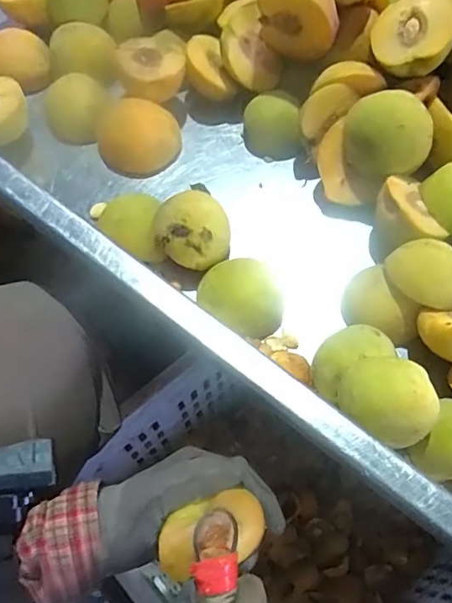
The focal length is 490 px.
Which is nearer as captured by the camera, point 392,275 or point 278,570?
point 392,275

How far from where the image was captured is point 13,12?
1.603ft

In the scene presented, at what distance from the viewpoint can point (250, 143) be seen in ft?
1.415

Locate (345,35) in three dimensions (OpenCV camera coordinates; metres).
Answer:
(0.096, -0.203, 0.405)

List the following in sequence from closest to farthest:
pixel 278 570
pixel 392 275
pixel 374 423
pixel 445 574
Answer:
pixel 374 423
pixel 392 275
pixel 445 574
pixel 278 570

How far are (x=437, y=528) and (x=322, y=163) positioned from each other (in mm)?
277

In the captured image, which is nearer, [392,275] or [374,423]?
[374,423]

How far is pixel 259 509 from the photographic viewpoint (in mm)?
292

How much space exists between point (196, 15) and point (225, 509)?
40.9 centimetres

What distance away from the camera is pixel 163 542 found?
0.908 ft

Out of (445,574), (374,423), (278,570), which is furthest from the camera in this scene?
(278,570)

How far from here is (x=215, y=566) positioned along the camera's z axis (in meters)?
0.263

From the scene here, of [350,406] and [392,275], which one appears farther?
[392,275]

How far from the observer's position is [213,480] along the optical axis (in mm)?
275

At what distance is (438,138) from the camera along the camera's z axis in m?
0.376

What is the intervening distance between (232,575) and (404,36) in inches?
15.22

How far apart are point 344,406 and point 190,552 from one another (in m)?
0.129

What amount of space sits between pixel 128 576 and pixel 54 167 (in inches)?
13.65

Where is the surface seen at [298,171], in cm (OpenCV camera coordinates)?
(6.1, -10.3, 41.1)

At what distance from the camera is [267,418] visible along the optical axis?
0.614 meters

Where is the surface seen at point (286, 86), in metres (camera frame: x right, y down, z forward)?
(0.055, -0.182, 0.445)

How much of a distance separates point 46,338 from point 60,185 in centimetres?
13.8

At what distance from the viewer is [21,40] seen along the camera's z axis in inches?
18.00
